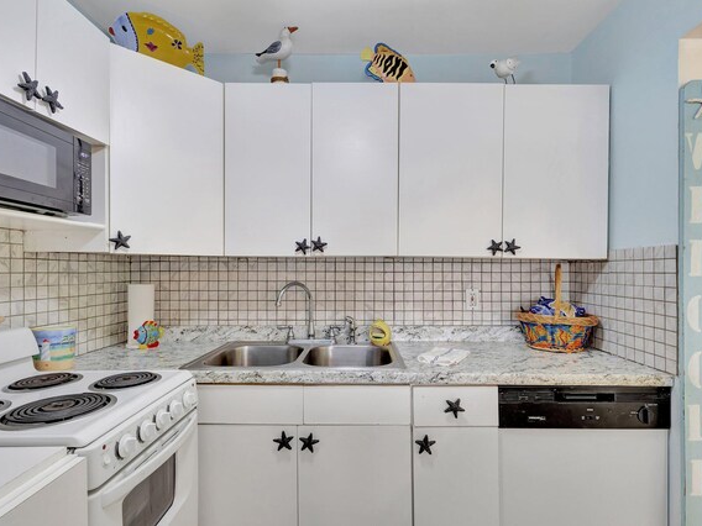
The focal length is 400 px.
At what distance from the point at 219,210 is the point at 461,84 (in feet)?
4.17

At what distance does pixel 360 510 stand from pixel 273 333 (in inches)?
38.2

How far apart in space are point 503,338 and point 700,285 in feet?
2.99

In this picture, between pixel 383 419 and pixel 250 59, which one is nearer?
pixel 383 419

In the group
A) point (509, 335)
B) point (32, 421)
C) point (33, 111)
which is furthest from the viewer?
point (509, 335)

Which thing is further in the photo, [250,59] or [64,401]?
[250,59]

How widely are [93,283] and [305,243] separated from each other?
1047 mm

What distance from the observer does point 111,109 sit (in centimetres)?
163

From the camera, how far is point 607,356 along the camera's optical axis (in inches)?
70.1

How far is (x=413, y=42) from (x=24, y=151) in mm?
1760

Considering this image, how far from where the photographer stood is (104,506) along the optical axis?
999 mm

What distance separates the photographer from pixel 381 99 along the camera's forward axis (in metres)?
1.86

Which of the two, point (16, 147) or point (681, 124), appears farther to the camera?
point (681, 124)

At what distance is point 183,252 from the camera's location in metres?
1.80

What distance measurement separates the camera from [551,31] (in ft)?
6.45

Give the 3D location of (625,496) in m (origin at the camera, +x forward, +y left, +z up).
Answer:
(1.50, -1.05, -0.89)

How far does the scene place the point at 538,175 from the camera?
6.07ft

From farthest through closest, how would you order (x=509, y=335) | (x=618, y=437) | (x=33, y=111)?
(x=509, y=335)
(x=618, y=437)
(x=33, y=111)

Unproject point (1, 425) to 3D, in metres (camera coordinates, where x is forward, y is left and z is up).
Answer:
(1.01, 0.87, -0.40)

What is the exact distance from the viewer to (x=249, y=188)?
74.5 inches

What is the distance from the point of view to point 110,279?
6.85 ft

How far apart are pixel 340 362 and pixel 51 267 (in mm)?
1347

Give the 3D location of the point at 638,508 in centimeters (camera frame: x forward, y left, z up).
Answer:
(150, -109, -93)
